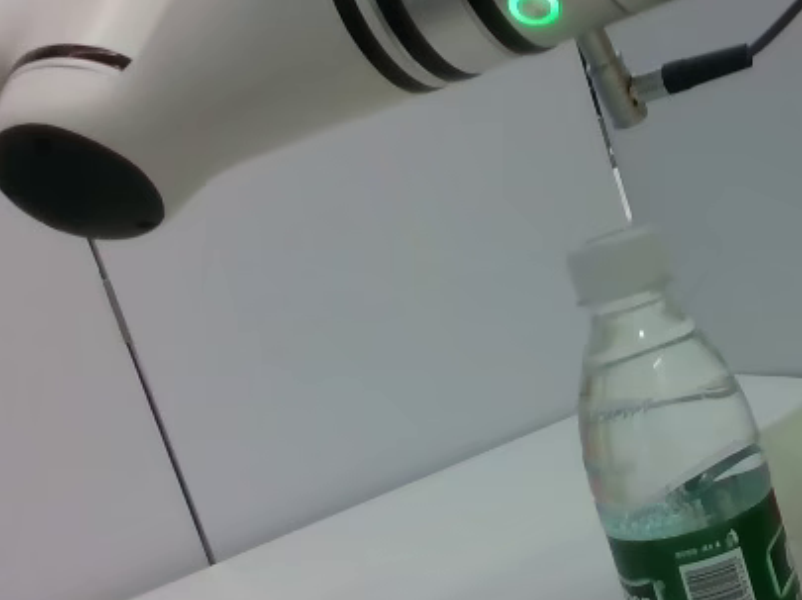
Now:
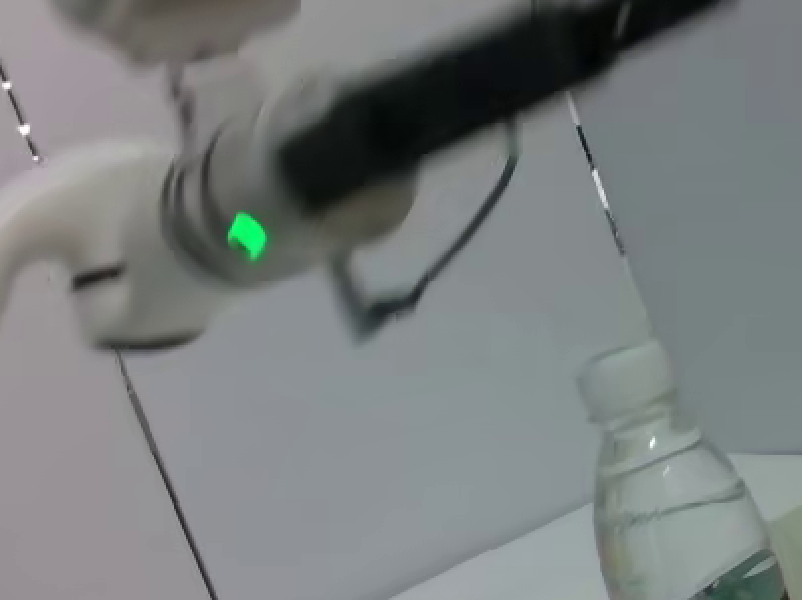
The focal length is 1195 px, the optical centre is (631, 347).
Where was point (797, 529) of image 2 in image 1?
[784, 438]
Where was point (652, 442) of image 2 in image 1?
[642, 332]
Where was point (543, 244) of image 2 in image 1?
[534, 150]
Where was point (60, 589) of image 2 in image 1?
[29, 476]
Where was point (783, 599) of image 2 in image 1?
[768, 496]
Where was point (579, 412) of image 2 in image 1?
[564, 324]
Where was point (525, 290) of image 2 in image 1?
[514, 196]
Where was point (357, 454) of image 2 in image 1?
[337, 355]
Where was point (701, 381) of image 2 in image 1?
[690, 297]
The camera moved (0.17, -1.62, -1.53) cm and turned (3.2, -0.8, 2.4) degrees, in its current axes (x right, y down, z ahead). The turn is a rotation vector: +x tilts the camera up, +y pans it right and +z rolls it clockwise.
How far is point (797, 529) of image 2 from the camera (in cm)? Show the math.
In image 1: (784, 438)
Lens distortion: small
Corrected for the turn = (784, 438) rotated by (-3.2, 0.8, -2.4) degrees = (807, 499)
Shift in y = 499 - 529 = -30 px
Pixels from centre = 499 - 347 = 152 px
Depth = (focal length × move down - pixels from centre × move ahead) / shift = (1195 × (-1.62) - 152 × (-1.53)) / (-30) = (-1935.9 - (-232.56)) / (-30) = -1703.34 / (-30) = 56.8 cm
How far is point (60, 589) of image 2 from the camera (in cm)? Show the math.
In image 1: (29, 476)
Lens distortion: too large to triangulate
Depth ≈ 81.1 cm
